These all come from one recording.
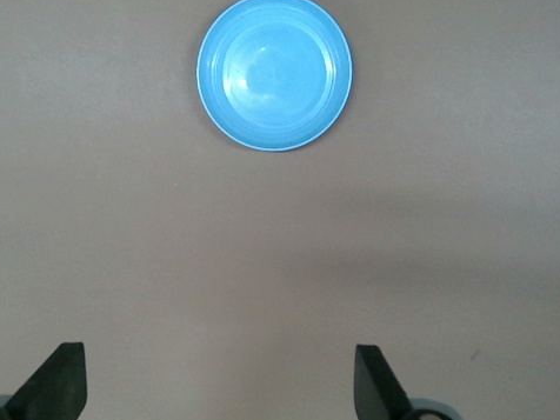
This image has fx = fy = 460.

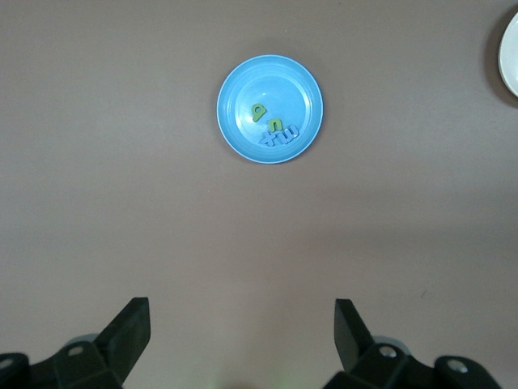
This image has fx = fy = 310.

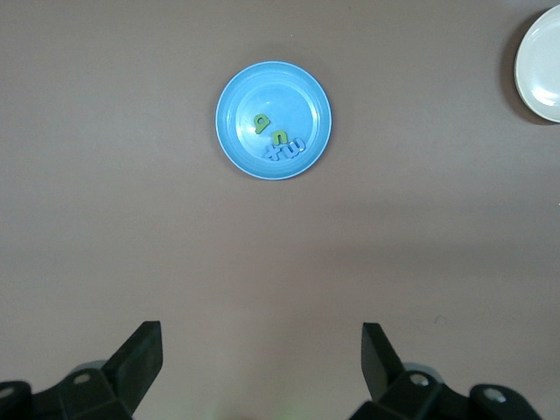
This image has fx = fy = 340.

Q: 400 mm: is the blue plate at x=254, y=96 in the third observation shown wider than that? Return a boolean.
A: false
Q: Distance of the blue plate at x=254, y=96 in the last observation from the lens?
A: 592 mm
